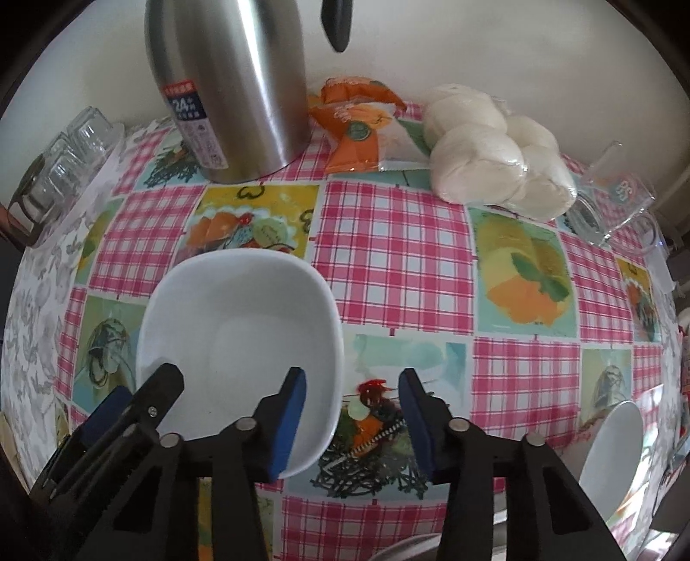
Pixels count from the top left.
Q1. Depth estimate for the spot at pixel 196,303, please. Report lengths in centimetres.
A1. 13.8 cm

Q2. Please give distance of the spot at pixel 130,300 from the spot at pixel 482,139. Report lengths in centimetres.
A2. 31.9 cm

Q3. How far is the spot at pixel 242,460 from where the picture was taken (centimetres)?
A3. 6.1 cm

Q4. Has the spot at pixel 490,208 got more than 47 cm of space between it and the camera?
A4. no

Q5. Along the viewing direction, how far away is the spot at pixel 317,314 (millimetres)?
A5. 123 mm

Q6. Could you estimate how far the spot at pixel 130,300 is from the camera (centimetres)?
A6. 17.8 cm

